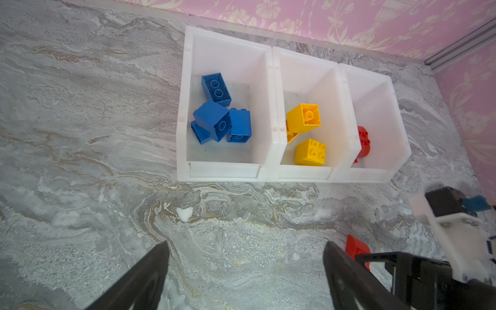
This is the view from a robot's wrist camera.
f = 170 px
Question: Of the blue lego at (212,117) and the blue brick at (202,134), which is closer to the fingertips on the gripper?
Answer: the blue lego

Question: Say right or left: where is the yellow brick at (310,151) relative to the gripper jaws in the photo?
Answer: right

Question: Is advancing the gripper 4 inches enough to take its fingertips past the yellow brick at (310,151)? Yes or no?
Answer: no

